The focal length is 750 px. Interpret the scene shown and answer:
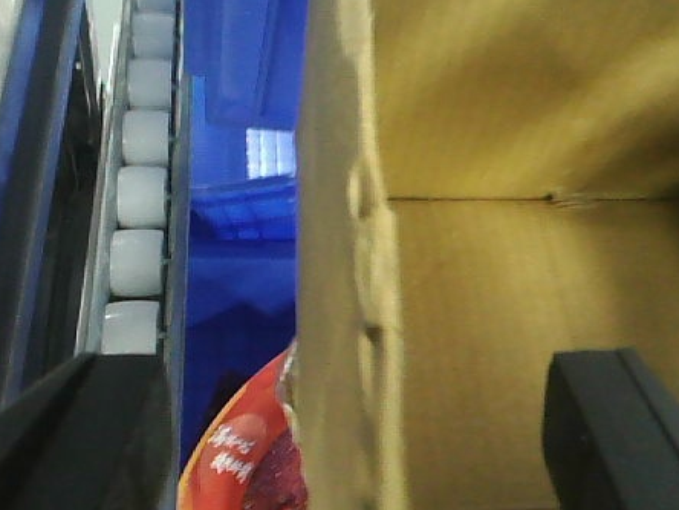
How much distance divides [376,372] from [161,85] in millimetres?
351

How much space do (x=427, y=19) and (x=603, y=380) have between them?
20.8 centimetres

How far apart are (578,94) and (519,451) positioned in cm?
15.5

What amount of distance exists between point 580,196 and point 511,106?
0.093m

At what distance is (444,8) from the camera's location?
27.3 cm

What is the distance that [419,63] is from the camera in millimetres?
299

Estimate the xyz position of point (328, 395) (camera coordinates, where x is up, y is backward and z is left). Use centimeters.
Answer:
(-2.7, -14.9, 0.2)

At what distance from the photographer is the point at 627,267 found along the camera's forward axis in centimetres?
38.1

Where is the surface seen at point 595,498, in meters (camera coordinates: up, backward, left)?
(-0.027, -0.089, -0.029)

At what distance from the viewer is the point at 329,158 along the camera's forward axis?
0.149 m

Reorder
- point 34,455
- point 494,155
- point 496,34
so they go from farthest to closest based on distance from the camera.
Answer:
point 494,155 > point 496,34 > point 34,455

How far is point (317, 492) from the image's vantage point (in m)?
0.168

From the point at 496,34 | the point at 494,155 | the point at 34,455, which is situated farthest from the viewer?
the point at 494,155

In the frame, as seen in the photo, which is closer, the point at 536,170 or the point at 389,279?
the point at 389,279

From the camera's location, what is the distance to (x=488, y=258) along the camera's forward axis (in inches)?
14.73

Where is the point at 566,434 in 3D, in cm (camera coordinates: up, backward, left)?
(-2.3, -10.0, -2.9)

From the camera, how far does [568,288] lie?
1.216ft

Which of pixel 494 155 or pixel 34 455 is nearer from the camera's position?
pixel 34 455

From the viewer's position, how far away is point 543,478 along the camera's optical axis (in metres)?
0.330

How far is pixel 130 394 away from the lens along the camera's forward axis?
0.098m

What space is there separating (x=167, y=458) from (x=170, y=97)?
327 mm

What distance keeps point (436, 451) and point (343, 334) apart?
0.730 ft
